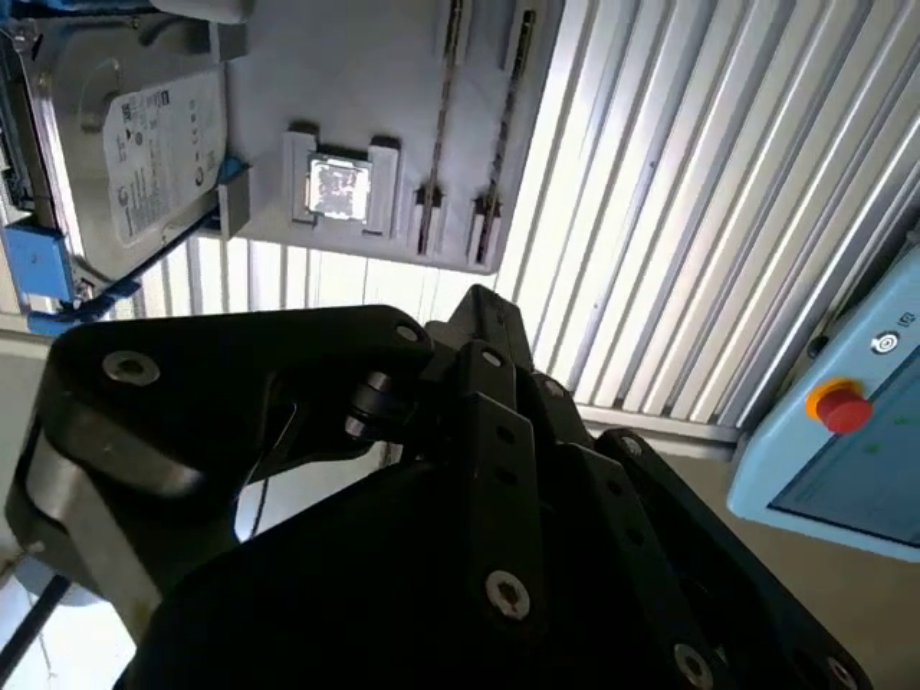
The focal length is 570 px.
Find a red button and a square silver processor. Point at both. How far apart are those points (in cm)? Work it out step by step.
Red button: at (844, 413), depth ≈ 37.3 cm
Square silver processor: at (337, 183), depth ≈ 32.9 cm
Difference in the image plane ≈ 35.5 cm
Depth difference = 37.3 - 32.9 = 4.4 cm
Total distance = √(difference in the image plane² + depth difference²) = √(35.5² + 4.4²) = 35.8 cm
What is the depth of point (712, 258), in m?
0.371
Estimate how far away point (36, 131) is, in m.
0.184
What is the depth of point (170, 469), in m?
0.067
